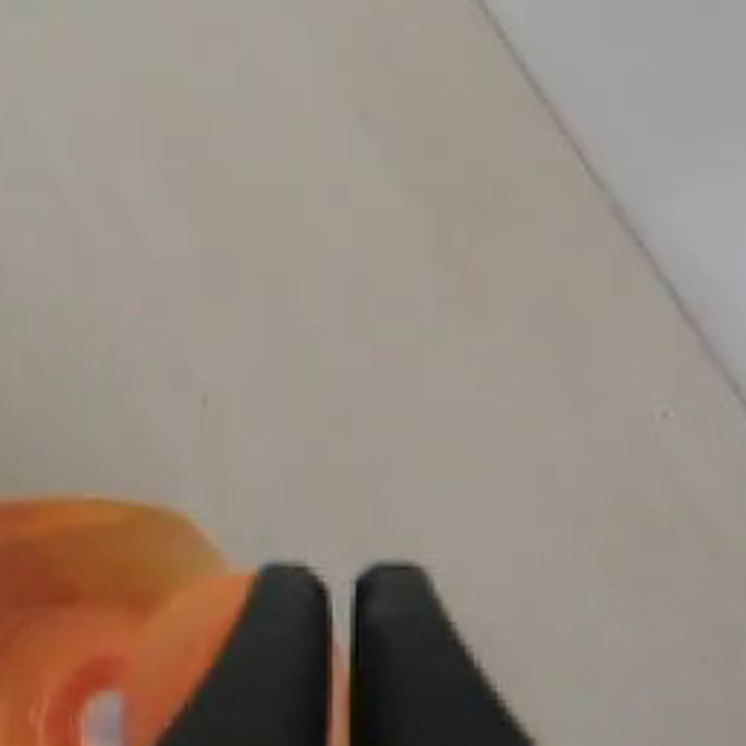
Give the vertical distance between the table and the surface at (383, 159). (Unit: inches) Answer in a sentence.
It's 0.0 inches up.
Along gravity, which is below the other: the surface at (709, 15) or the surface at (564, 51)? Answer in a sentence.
The surface at (564, 51) is lower.
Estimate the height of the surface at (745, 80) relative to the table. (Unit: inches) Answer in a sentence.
It's 4.2 inches up.
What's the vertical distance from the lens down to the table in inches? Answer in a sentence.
The camera is at 17.5 inches.
